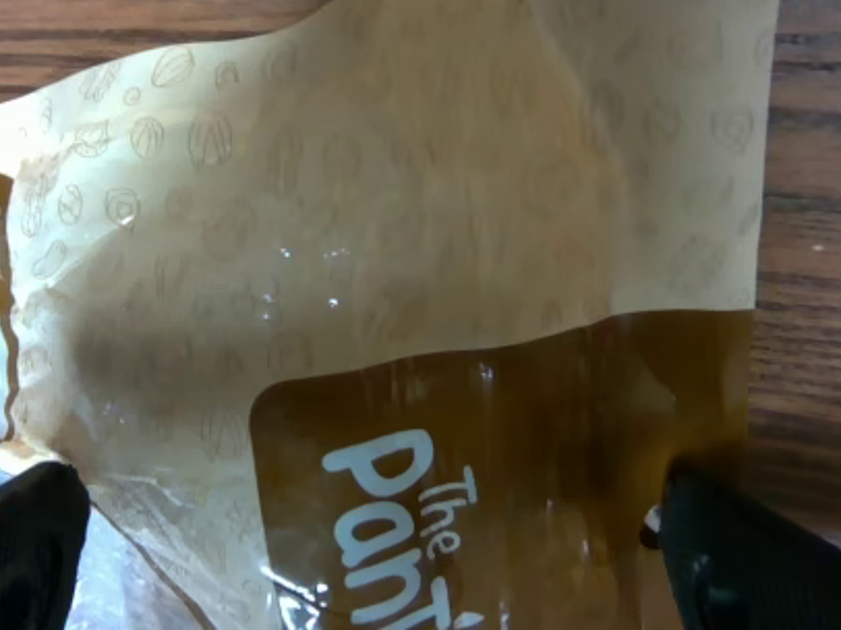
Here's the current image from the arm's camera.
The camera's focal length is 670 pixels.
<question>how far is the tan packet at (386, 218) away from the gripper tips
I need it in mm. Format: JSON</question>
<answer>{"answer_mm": 40}</answer>
